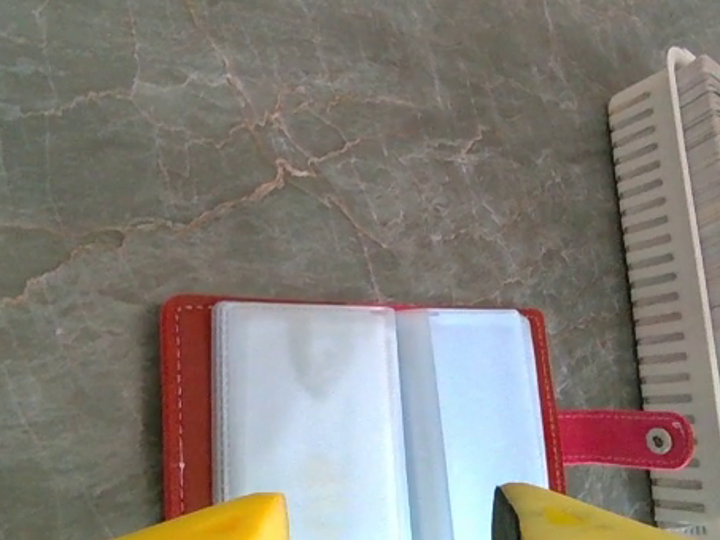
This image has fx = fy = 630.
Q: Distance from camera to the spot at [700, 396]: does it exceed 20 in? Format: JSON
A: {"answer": false}
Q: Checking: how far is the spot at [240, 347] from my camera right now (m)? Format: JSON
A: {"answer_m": 0.155}
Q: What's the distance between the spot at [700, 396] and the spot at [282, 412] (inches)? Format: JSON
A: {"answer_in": 8.3}
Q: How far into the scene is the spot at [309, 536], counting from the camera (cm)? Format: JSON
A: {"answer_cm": 15.7}
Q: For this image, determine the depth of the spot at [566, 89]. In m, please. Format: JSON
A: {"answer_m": 0.317}
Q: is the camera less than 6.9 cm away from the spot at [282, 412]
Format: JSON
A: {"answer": false}
